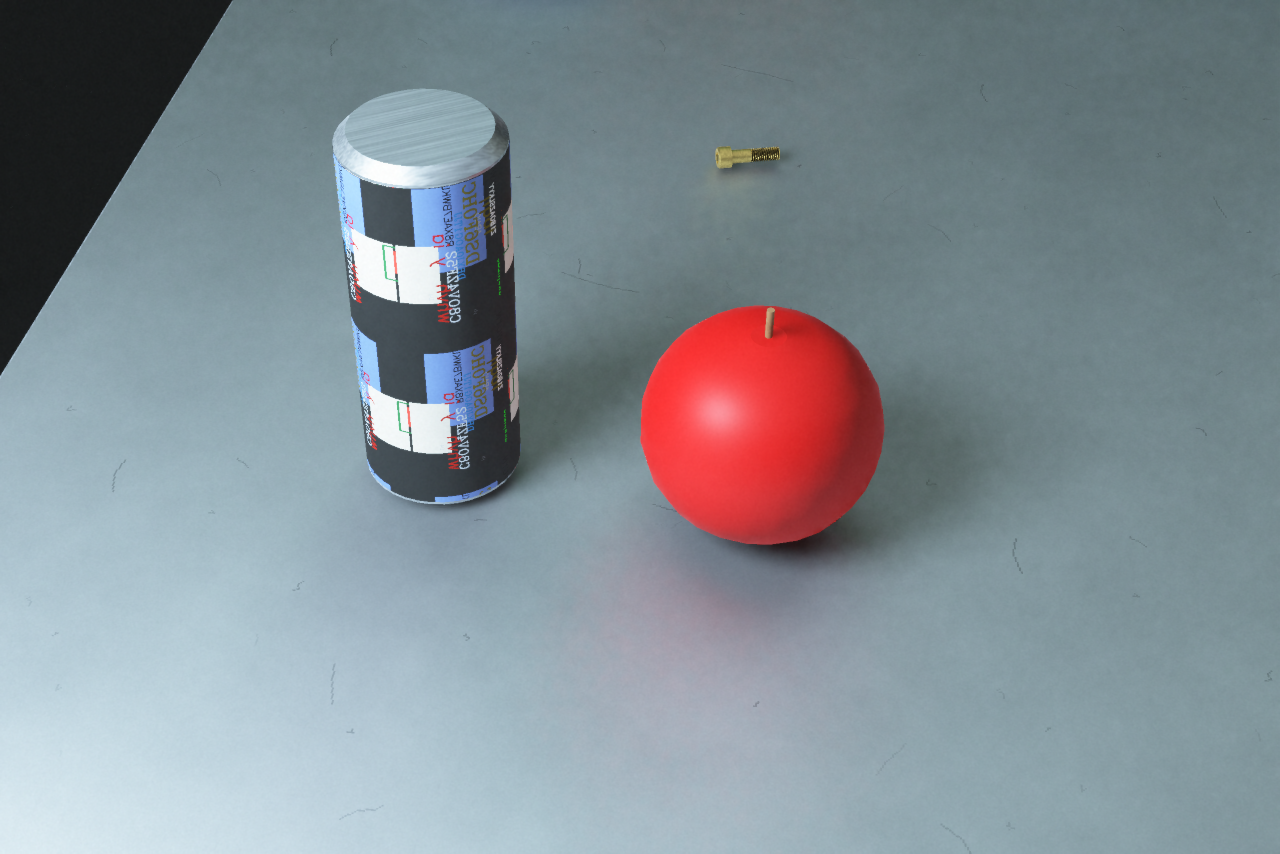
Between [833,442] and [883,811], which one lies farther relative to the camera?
[833,442]

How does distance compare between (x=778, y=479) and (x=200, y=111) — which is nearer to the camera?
(x=778, y=479)

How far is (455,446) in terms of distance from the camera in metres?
0.580

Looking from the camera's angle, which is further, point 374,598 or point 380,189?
point 374,598

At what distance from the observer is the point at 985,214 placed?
742mm

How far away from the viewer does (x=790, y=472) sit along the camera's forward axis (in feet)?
1.782

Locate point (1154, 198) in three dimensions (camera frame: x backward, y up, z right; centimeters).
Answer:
(-75.4, 9.7, 21.9)

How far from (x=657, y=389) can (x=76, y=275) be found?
26.9cm

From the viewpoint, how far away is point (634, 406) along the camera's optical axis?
643 millimetres

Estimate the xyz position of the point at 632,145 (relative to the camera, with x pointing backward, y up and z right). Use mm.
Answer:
(-779, 124, -3)

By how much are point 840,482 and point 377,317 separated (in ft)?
0.501

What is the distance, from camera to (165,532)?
1.932 feet

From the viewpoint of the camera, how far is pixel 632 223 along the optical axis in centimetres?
73.3

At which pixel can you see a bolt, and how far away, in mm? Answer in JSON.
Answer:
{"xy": [744, 155], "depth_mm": 763}

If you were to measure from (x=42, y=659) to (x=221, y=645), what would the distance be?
0.054 meters

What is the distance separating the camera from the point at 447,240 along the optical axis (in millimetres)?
528

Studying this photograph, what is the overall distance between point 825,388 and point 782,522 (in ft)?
0.146

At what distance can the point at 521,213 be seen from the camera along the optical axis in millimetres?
737
